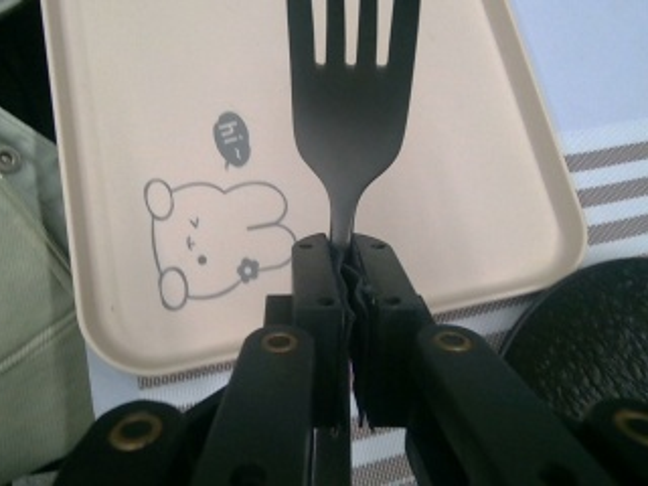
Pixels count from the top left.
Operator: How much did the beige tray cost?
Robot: The photo doesn't show what the tray cost, so I can't tell.
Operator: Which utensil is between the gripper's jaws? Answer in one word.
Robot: Fork
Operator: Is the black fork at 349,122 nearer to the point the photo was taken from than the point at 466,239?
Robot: yes
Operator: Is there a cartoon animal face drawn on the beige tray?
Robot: Yes, there is.
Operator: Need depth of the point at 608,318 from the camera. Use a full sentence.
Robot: The point at 608,318 sits 240 mm from the camera.
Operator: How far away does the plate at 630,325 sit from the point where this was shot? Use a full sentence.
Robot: The range from the camera to the plate at 630,325 is 243 mm.
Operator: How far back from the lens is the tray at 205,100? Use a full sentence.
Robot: Seen from the camera, the tray at 205,100 lies at a depth of 238 mm.
